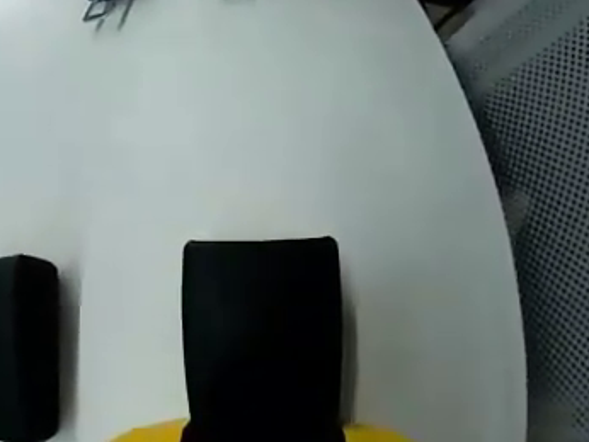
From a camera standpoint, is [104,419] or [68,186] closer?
[104,419]

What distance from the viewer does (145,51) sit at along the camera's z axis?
17.3 centimetres

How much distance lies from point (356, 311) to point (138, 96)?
0.471 feet

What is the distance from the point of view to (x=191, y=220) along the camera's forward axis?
14.1 centimetres

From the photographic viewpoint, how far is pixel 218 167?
5.89 inches

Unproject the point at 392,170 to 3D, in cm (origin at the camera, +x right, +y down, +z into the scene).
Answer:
(4.3, -2.2, 15.4)

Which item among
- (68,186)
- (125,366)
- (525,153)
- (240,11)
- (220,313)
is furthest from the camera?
(240,11)

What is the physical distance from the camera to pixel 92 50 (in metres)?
0.174

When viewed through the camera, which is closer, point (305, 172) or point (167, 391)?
point (167, 391)

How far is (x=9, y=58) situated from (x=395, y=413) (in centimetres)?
30.8

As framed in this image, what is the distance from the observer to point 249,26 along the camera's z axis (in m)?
0.182

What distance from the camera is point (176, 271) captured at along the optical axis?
13.4cm

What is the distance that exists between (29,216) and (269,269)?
12.3 centimetres

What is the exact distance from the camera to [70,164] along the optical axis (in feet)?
0.482

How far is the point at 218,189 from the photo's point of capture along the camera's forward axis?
14.6cm

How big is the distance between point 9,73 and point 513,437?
350 millimetres

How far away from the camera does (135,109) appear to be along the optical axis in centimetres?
15.9

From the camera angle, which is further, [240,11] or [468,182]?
[240,11]

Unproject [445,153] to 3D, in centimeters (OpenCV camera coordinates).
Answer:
(7.2, -3.3, 16.0)

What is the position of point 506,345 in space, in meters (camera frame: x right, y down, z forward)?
(0.094, 0.052, 0.131)

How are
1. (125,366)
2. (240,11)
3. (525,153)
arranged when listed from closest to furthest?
(125,366)
(525,153)
(240,11)

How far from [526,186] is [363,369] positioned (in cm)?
13.2

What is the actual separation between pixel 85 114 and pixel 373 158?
0.470 feet
